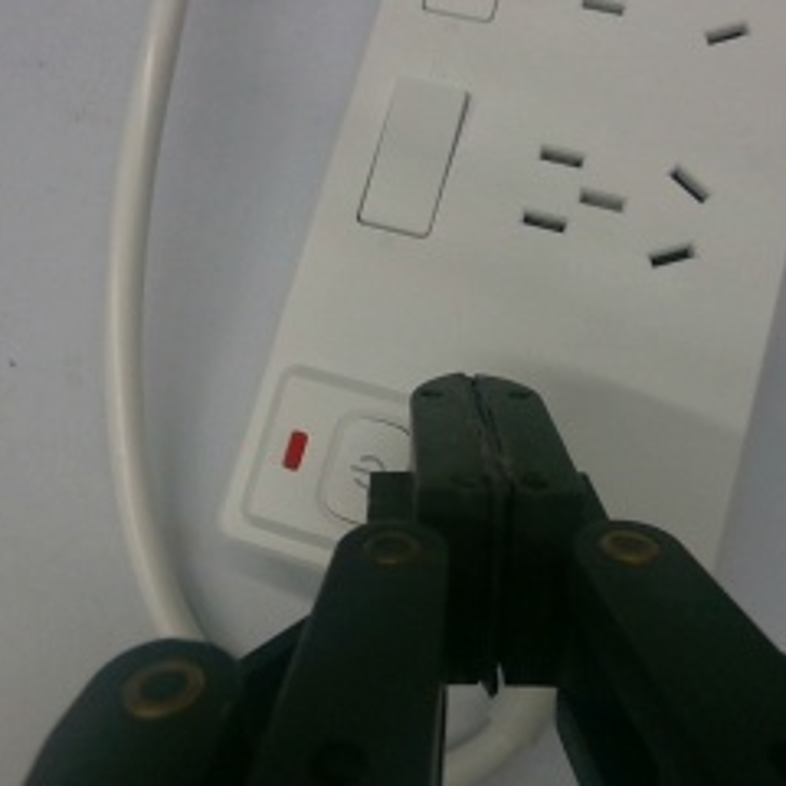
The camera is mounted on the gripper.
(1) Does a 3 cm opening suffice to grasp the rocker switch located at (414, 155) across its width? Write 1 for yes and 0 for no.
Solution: 1
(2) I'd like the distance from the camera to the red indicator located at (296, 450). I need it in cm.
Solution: About 12.4 cm.
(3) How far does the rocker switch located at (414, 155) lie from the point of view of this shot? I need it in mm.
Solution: About 130 mm.
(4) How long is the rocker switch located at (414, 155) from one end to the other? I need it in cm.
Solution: About 2.9 cm.
